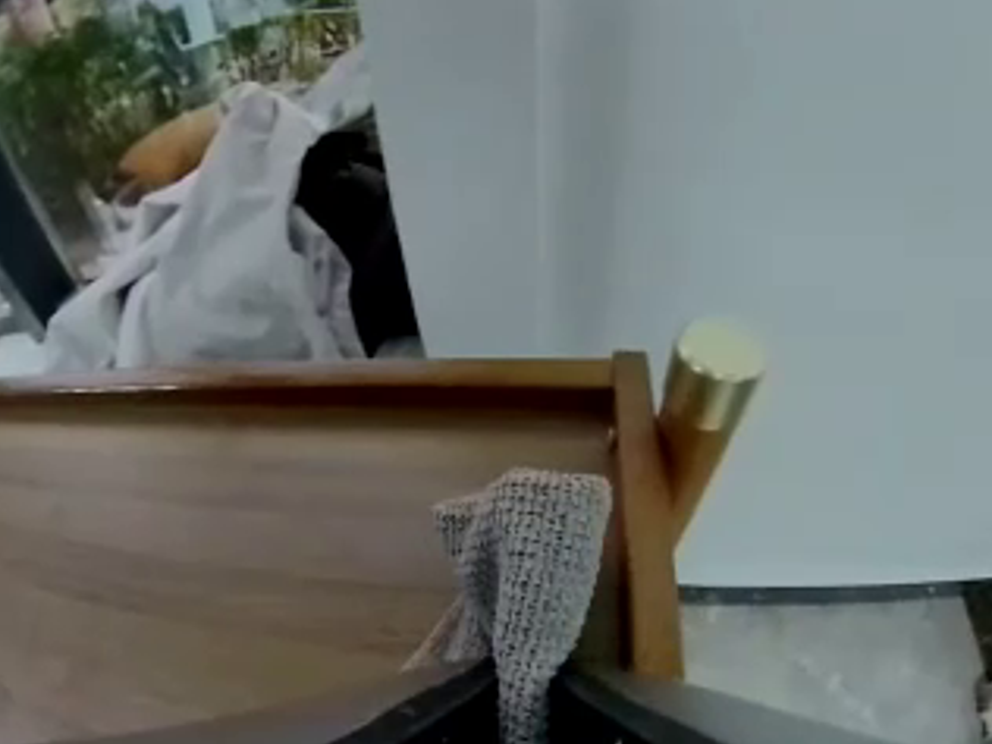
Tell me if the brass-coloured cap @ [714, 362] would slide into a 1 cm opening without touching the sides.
nope
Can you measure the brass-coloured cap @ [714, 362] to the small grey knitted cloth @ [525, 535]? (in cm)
Roughly 6.2 cm.
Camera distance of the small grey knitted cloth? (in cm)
It's roughly 9.7 cm from the lens.
